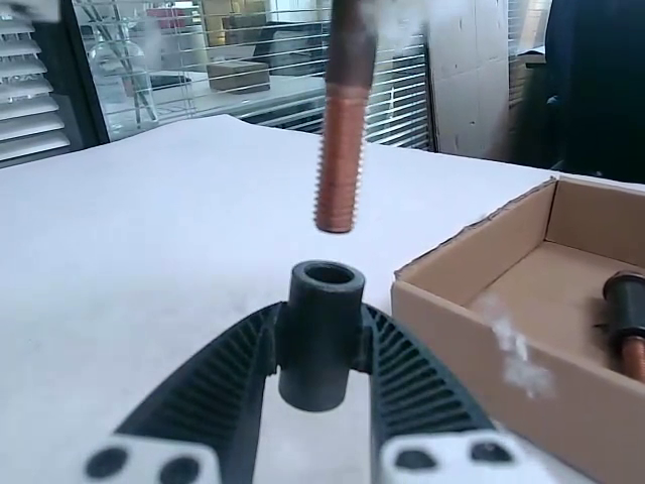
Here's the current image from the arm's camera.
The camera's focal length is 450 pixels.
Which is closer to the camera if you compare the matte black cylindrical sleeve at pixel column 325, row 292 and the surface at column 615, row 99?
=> the matte black cylindrical sleeve at pixel column 325, row 292
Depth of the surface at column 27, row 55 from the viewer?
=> approx. 58 cm
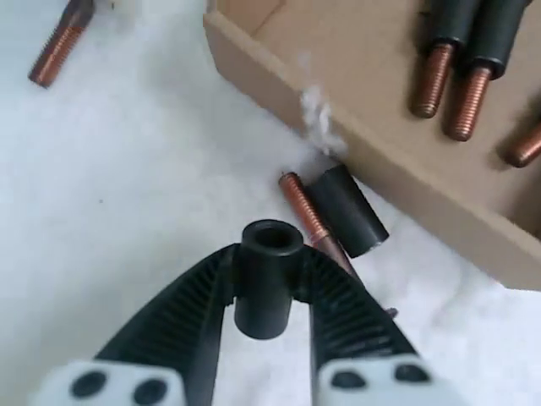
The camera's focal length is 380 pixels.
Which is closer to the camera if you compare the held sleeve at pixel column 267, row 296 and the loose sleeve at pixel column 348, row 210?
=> the held sleeve
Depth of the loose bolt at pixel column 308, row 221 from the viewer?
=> approx. 15 cm
